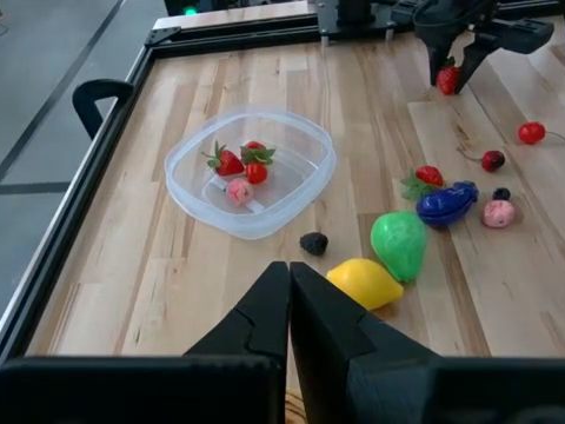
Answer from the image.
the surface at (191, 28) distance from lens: 755 mm
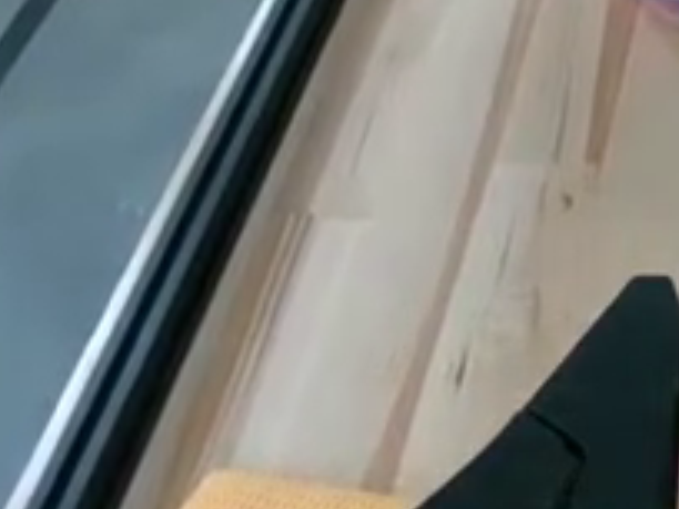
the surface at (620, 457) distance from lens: 67 mm
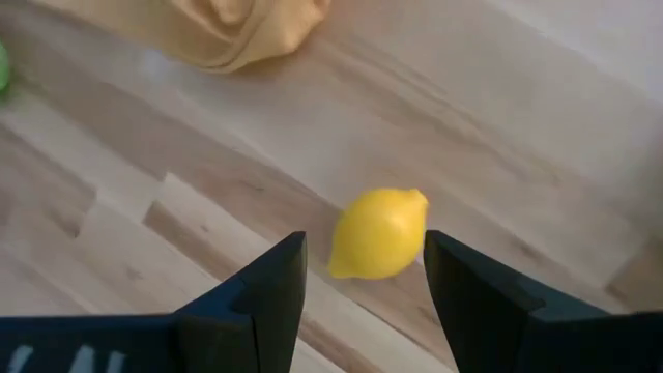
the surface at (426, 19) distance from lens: 178 mm
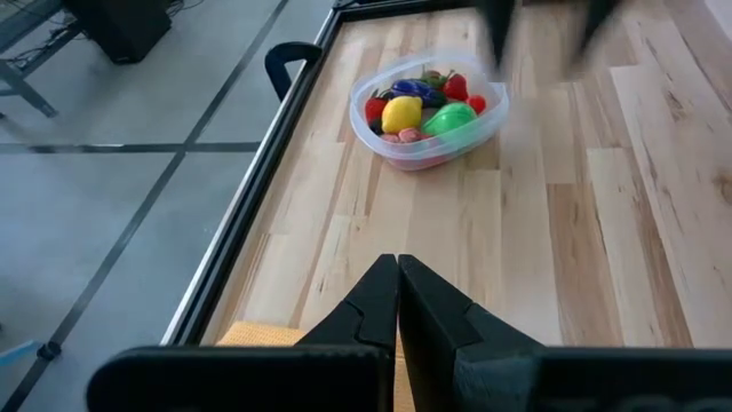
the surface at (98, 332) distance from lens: 1431 mm
